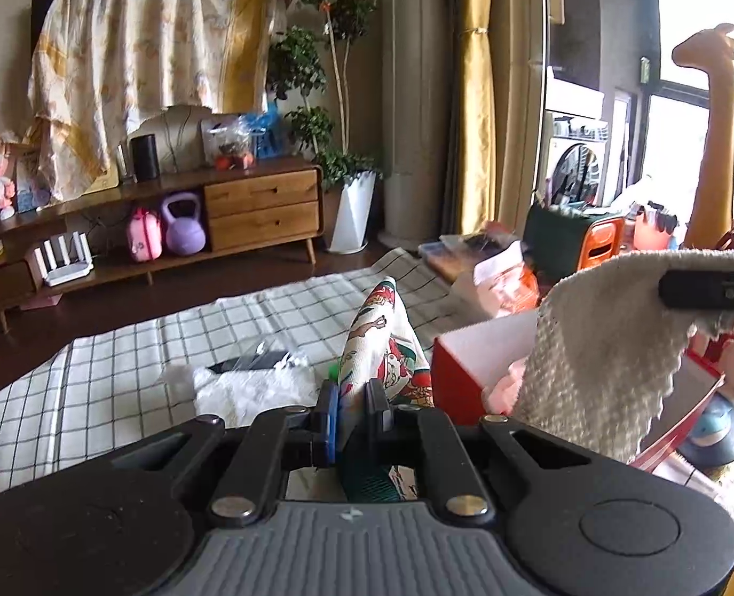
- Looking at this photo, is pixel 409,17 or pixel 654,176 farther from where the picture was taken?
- Pixel 654,176.
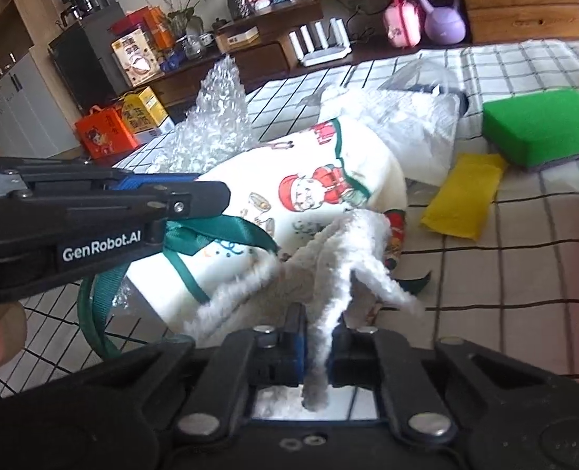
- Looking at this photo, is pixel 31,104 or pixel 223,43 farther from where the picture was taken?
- Pixel 31,104.
